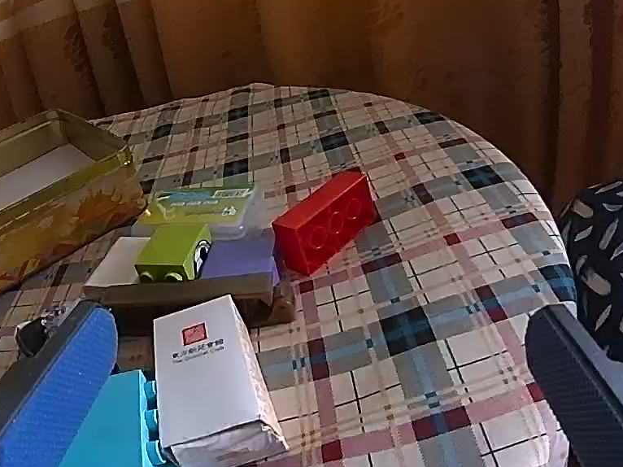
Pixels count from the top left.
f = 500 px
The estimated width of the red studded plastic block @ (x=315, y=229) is 35 millimetres.
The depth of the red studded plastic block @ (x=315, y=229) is 272 millimetres.
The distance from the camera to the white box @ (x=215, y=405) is 170 millimetres.
